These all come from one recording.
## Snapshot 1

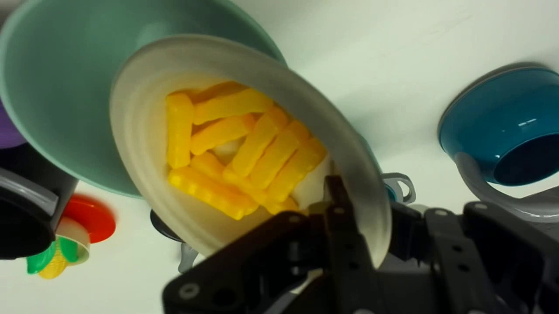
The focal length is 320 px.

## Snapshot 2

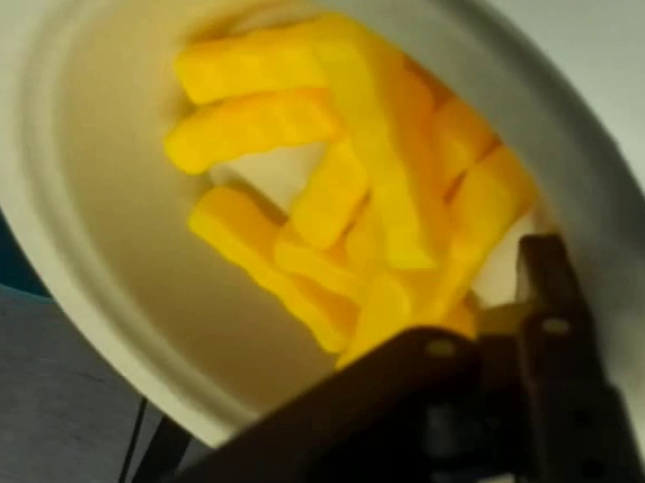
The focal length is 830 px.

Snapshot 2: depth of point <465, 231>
Close to 16.6 cm.

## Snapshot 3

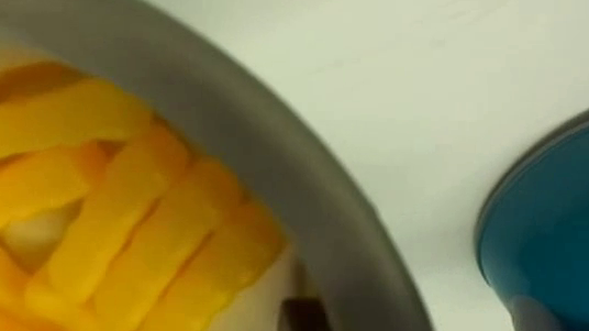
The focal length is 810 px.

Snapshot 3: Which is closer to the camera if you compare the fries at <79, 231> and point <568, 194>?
The fries at <79, 231>, it seems.

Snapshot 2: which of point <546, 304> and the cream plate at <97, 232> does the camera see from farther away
Probably the cream plate at <97, 232>.

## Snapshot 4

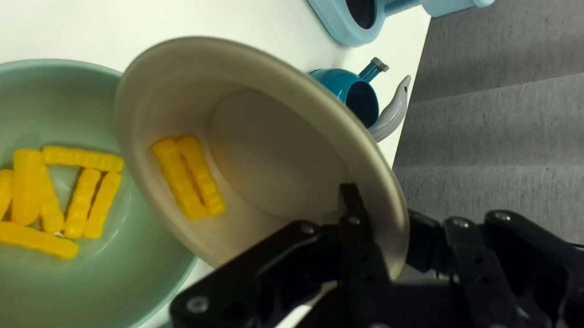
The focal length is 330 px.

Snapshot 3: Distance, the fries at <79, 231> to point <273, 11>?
Around 15.2 cm.

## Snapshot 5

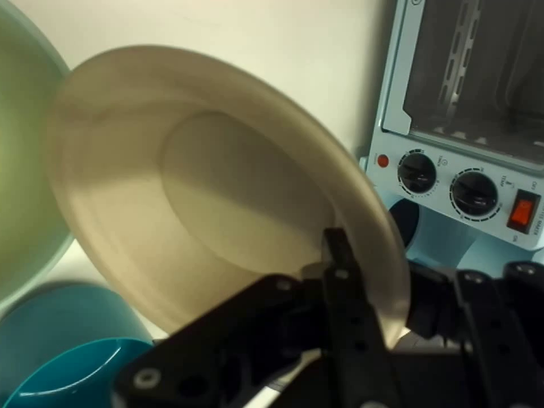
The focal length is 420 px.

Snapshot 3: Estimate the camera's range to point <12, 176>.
I'd estimate 16.1 cm.

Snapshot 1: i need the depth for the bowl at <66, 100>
Its depth is about 22.6 cm.

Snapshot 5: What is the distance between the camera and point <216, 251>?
Point <216, 251> sits about 21.5 cm away.

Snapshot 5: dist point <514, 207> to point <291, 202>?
approx 24.9 cm

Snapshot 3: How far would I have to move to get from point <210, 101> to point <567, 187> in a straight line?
Somewhere around 26.5 cm.

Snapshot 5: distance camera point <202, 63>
Approximately 12.0 cm.

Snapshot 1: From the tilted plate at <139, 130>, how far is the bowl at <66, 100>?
It's about 9.3 cm.

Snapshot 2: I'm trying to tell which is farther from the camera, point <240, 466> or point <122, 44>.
It's point <122, 44>.

